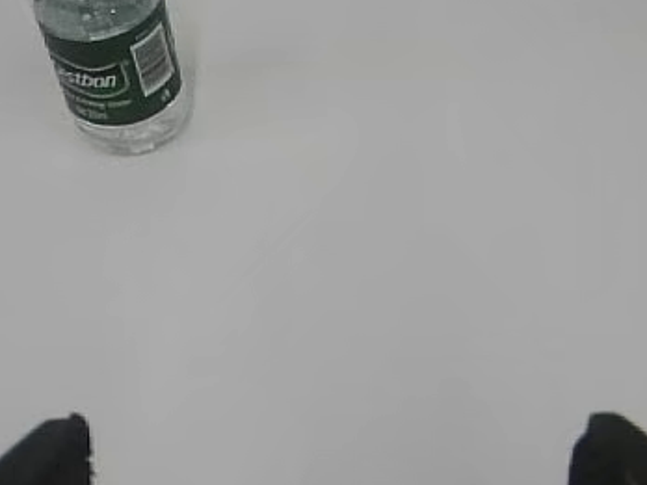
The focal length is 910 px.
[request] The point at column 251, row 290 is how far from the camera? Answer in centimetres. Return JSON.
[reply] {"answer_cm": 40.9}
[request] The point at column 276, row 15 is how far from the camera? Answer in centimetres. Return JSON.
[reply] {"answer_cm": 52.5}
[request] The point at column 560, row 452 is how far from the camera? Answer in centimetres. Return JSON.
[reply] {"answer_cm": 35.4}
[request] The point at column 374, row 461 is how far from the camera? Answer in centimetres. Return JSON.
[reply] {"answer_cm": 35.6}
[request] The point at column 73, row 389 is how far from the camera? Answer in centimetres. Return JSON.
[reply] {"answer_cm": 38.3}
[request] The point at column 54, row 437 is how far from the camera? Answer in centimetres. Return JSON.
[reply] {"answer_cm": 10.9}
